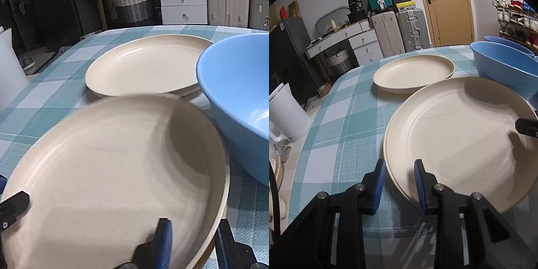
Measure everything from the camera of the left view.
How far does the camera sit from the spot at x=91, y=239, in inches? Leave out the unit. 5.8
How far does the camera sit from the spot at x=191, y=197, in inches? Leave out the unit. 5.6
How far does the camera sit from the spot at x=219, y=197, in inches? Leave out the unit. 4.7
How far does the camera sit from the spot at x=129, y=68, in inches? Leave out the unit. 13.4
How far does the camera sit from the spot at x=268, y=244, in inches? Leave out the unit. 4.7
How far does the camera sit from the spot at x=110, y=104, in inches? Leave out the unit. 8.7
